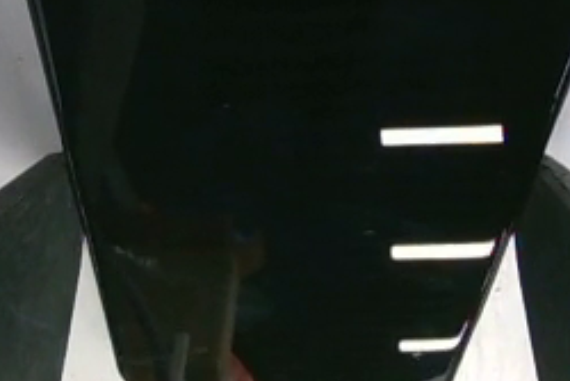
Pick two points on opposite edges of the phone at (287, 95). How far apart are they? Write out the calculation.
Actual size ~ 6.6 cm
Endpoints: (48, 83), (558, 110)
Apparent size = sqrt((558 - 48)**2 + (110 - 83)**2) = 511 px
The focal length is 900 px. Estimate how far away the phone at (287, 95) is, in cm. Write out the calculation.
Distance from the camera = focal length * actual size / apparent size = 900 * 6.6 / 511 = 11.6 cm
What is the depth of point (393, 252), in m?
0.141
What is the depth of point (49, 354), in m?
0.123
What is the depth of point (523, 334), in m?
0.179
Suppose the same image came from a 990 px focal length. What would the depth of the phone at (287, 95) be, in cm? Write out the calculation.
Distance from the camera = focal length * actual size / apparent size = 990 * 6.6 / 511 = 12.8 cm
